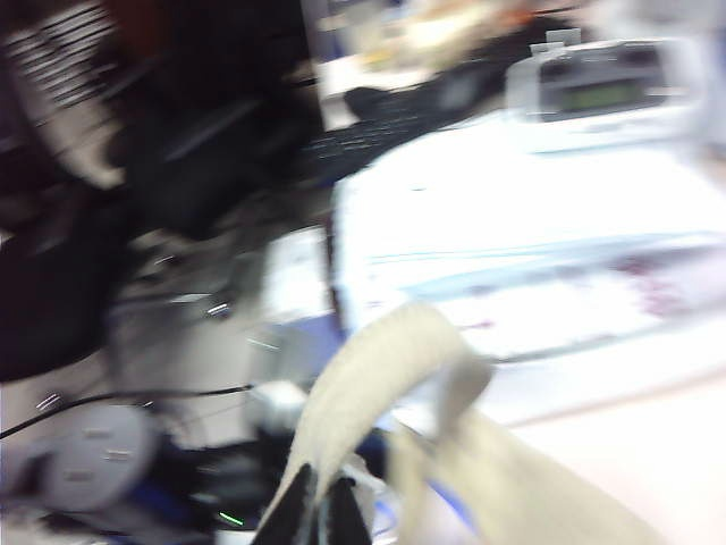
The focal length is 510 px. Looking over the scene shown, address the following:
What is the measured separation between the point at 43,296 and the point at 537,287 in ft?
4.302

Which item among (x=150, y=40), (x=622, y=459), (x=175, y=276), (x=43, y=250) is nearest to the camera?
(x=622, y=459)

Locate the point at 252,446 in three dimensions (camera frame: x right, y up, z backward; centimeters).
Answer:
(-7.6, -11.4, -33.6)

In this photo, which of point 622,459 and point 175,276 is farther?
point 175,276

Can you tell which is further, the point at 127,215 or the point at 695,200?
the point at 127,215

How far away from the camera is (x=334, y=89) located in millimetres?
949

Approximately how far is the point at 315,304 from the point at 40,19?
228.4 cm

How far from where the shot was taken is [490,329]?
1.743 ft

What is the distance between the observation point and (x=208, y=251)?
1959mm

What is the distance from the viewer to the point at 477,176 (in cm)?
59.6

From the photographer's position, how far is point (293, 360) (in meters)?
0.300

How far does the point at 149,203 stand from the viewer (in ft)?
4.757

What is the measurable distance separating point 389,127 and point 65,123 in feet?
9.545

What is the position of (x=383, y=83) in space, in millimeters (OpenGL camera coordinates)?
(25, 330, -913)

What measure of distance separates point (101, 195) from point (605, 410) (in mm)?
1389

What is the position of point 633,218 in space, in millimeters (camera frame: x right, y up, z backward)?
(252, 50, -496)

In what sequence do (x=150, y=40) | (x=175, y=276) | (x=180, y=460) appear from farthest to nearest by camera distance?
(x=150, y=40), (x=175, y=276), (x=180, y=460)

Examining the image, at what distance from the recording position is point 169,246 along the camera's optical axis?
2039 millimetres

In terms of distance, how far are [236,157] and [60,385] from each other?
3.593ft

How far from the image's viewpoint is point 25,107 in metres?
1.352

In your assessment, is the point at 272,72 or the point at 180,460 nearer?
the point at 180,460

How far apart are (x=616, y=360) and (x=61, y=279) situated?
1376 millimetres

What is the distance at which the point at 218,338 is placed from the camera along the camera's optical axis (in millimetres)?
1701
